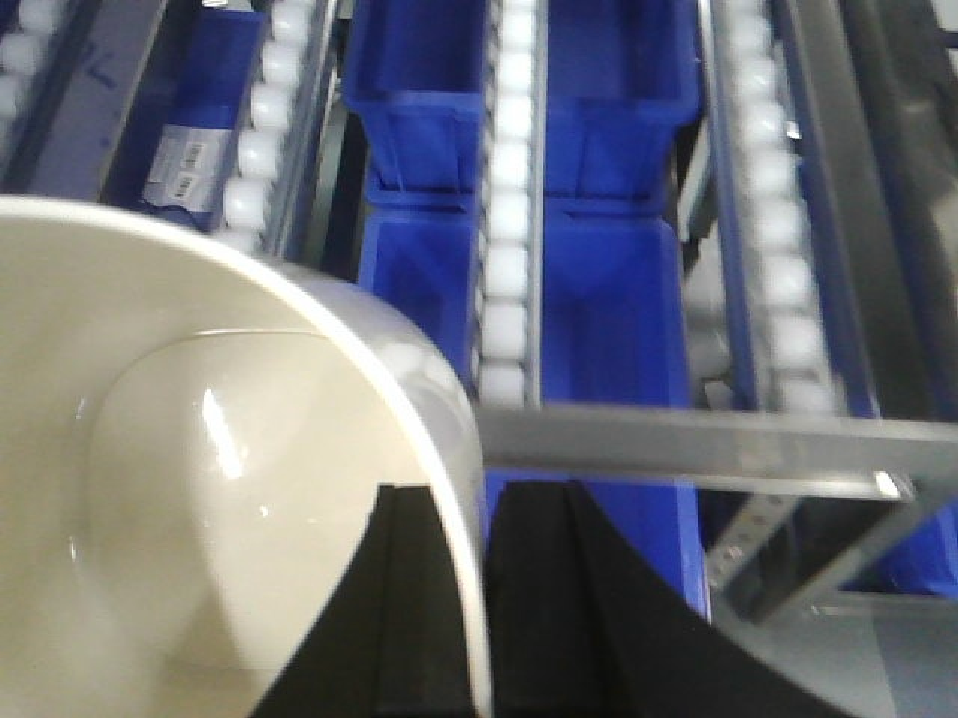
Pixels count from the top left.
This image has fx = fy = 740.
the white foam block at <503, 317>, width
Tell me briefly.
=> It's about 2.4 cm across.
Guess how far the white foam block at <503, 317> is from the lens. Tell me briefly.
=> Estimated at 38.2 cm.
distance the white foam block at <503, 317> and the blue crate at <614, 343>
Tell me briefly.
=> Looks like 53.1 cm.
